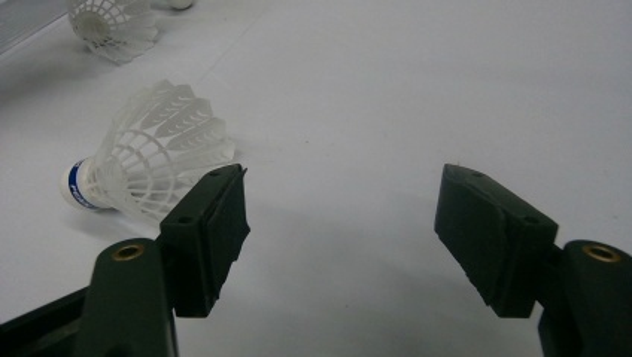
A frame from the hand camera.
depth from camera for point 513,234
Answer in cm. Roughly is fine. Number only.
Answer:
7
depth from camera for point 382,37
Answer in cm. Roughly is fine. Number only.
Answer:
22
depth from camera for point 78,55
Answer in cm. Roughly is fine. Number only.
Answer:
29
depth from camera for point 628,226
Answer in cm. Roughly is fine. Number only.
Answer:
12
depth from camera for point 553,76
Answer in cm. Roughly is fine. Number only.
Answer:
17
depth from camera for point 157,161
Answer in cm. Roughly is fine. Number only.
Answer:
16
